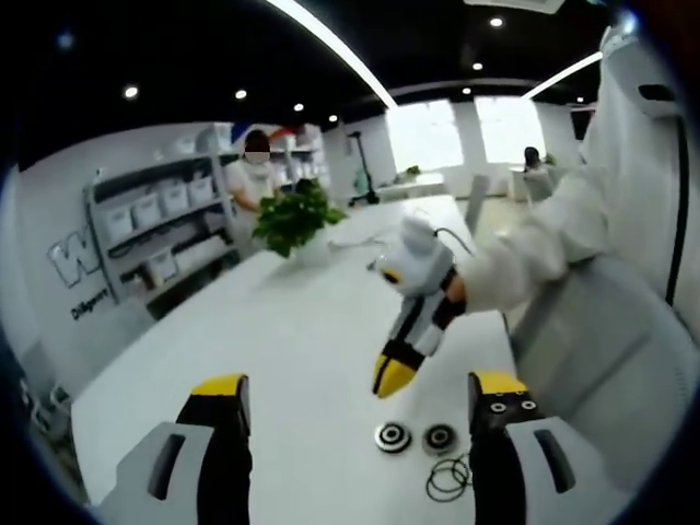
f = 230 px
[INFO] camera-to-potted plant located at (293, 219) distance: 779 millimeters
[INFO] the wheels located at (393, 439) vs the point at (476, 399) farther: The wheels located at (393, 439)
[INFO] the point at (532, 359) distance from lens: 269 millimeters
[INFO] farther item, the point at (363, 371) vs the point at (328, 329): The point at (328, 329)
[INFO] distance the potted plant located at (293, 219) to the wheels located at (393, 439): 722 millimeters
[INFO] the point at (477, 116) minus the point at (298, 282) depth: 2763 millimeters
[INFO] the point at (522, 351) depth: 297 millimeters
